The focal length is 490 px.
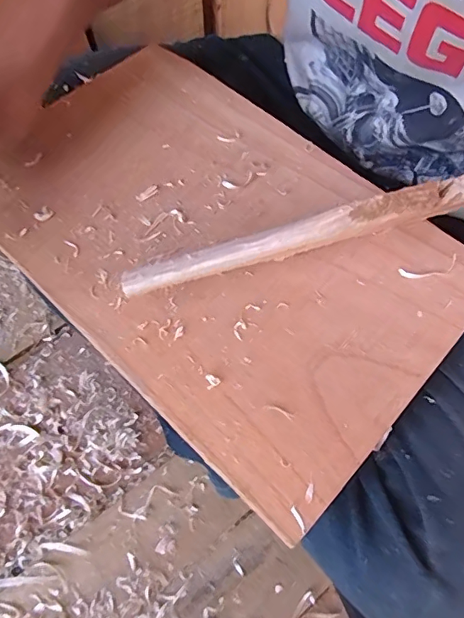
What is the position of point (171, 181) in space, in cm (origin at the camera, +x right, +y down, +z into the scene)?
(-4.1, -8.8, 33.7)

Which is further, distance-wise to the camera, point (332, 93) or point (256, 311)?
point (332, 93)

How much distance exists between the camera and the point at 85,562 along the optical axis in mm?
446

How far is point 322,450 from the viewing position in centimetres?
25.5

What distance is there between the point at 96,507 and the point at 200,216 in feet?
0.98

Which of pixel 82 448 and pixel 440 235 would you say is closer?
pixel 440 235

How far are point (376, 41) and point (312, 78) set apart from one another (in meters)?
0.10

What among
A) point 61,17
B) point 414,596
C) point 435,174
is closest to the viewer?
point 414,596

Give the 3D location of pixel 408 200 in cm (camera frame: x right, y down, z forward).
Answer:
(9.8, -6.1, 26.5)

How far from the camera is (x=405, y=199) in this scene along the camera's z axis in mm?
265

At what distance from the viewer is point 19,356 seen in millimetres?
524

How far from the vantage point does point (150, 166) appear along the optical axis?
0.34 metres

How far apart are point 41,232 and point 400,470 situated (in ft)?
0.86

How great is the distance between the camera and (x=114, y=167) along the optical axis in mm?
346

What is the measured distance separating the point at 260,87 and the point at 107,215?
0.630ft

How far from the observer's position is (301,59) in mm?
395

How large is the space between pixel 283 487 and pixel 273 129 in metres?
0.25

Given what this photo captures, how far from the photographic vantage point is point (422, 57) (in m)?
0.27

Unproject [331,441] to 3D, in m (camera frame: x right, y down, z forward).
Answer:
(0.053, 0.070, 0.257)

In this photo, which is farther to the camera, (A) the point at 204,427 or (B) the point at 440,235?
(B) the point at 440,235

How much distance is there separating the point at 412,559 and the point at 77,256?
0.25 metres

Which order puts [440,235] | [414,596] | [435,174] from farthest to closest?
[435,174] > [440,235] > [414,596]

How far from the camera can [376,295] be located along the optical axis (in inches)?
11.58
